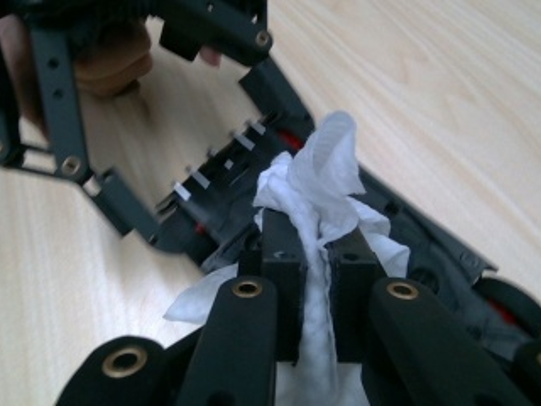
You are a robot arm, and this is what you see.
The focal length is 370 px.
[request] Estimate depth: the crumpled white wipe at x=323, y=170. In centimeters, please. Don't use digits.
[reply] Nine centimetres.
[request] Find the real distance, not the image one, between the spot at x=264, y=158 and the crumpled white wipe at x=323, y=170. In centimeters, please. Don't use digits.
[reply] Five centimetres.
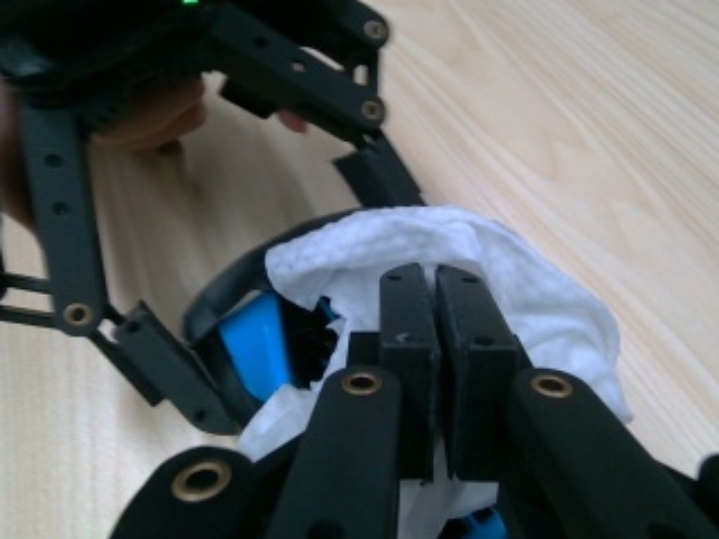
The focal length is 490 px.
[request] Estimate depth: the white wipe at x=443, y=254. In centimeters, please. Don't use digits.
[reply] Nine centimetres.
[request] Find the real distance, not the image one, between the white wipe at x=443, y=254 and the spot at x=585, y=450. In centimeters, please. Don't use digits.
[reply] Four centimetres.
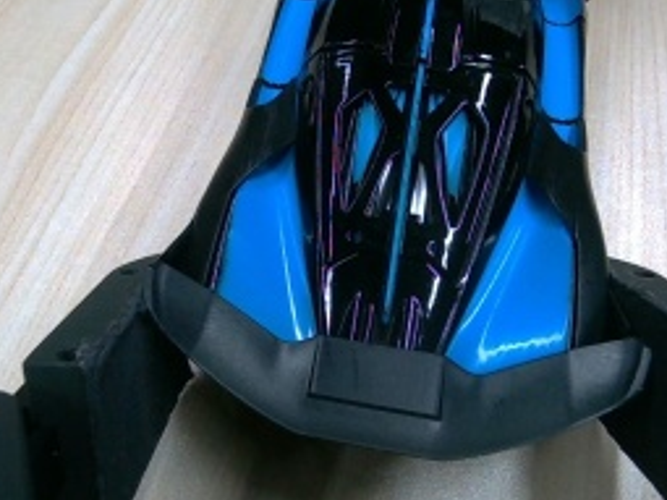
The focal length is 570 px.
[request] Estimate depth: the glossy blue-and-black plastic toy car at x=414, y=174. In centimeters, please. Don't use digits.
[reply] Eight centimetres.
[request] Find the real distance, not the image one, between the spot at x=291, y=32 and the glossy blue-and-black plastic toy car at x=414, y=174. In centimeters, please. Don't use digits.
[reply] Four centimetres.
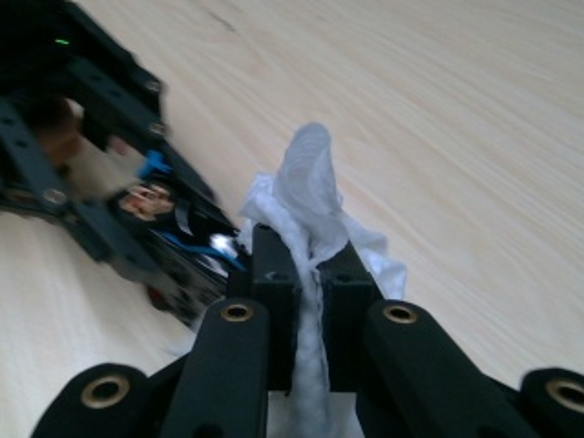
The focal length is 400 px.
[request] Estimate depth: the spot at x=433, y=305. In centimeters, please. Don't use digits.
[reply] Twenty centimetres.
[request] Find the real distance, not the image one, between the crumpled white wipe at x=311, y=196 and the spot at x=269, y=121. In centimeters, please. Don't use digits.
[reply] Nineteen centimetres.
